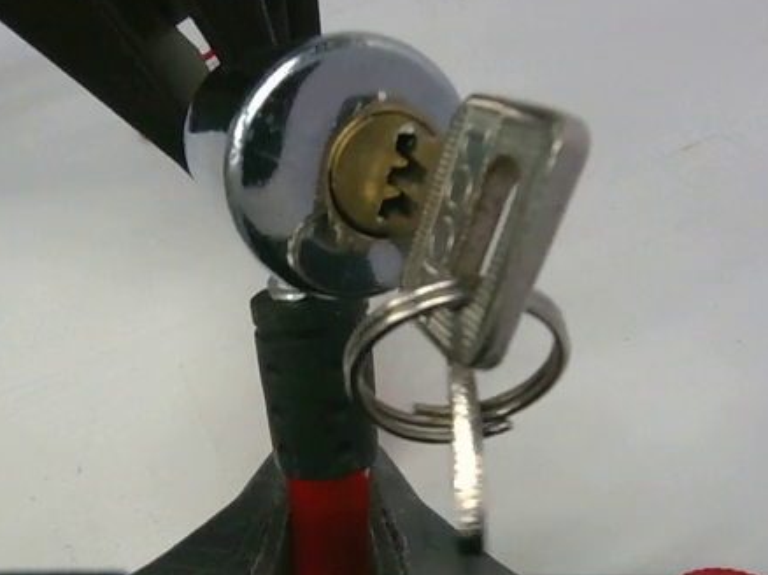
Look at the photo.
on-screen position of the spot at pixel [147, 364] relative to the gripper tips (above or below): above
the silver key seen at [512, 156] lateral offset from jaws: 0.018 m right
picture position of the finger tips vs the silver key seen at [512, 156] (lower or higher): lower
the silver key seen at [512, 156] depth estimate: 0.067 m
